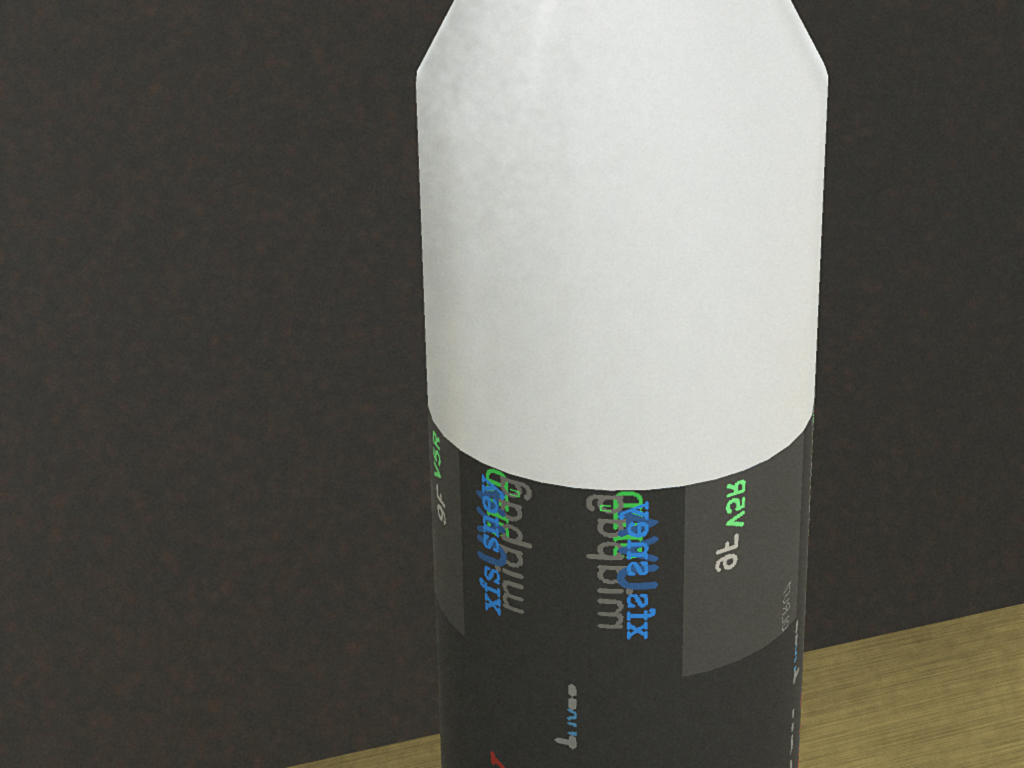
> Compute the depth of the spot at (669, 163) in camera coordinates. (Unit: metres) Number only.
0.495
> Say whether the spot at (610, 666) is located less than 0.4 meters from the camera that shot this.
Nope
> Can you tell how far the spot at (680, 742) is from the camera? (Unit: metres) Number only.
0.561
> am i right that the spot at (534, 604) is further from camera than the spot at (834, 226)
Nope
> Which is farther from the spot the photo was taken from, the spot at (7, 113) or the spot at (599, 85)?
spot at (7, 113)
> How far apart are the spot at (610, 666) and the spot at (669, 163) in real space, point to point? (Unit: metres) Number only.
0.120
> Find the distance between the spot at (599, 85) and the spot at (534, 604). (Unit: metres) Number only.
0.121
